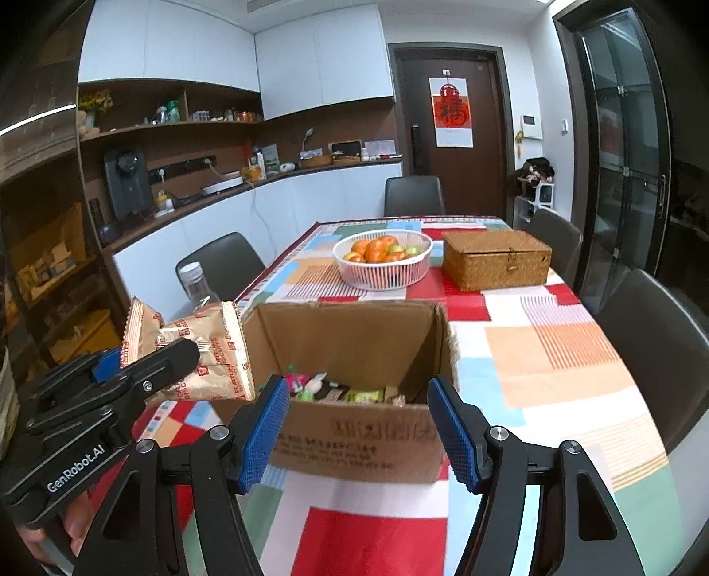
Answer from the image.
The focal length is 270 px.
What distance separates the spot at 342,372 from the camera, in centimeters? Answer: 36.9 centimeters
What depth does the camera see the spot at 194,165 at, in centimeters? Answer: 143.1 centimeters
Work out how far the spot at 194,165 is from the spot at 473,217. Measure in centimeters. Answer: 175.3 centimeters
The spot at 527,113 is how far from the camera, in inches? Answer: 60.1 inches
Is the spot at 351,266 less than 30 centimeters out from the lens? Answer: no
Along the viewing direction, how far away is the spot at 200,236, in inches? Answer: 44.1 inches
